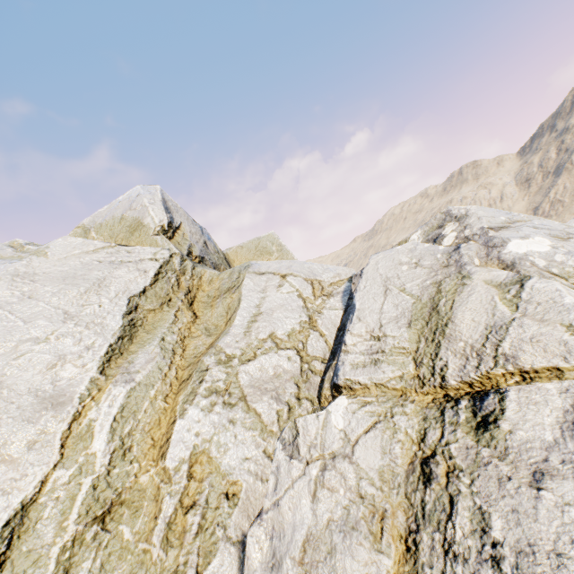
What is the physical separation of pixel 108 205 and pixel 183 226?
2.75 m

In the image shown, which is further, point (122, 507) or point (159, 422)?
point (159, 422)

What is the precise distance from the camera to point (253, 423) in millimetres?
5691

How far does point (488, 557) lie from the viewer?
2652mm

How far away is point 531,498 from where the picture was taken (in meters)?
2.64

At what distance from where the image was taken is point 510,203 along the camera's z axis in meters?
64.8

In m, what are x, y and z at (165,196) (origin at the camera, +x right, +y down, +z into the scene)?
(-4.47, -3.32, 10.56)

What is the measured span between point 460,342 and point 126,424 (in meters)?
5.81

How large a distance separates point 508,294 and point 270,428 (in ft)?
15.3

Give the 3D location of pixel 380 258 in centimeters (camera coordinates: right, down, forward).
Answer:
(202, -61, 617)

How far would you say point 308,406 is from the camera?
6.15 m

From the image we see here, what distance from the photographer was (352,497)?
3.86 meters

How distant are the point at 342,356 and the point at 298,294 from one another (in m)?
3.07

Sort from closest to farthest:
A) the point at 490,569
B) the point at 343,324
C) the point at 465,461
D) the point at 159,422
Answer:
1. the point at 490,569
2. the point at 465,461
3. the point at 159,422
4. the point at 343,324

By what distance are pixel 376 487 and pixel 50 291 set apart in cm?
776

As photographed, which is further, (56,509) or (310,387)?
(310,387)

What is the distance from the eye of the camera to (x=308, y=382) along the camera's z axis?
6.54 m

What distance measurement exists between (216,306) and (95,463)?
4424 mm

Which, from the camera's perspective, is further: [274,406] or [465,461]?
[274,406]

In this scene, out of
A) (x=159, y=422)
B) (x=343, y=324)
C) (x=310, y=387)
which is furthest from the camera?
(x=343, y=324)

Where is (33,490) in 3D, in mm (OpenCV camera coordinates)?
(-3786, 3036, 4289)

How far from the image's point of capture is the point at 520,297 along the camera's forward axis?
3.82 m

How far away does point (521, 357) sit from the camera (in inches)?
133
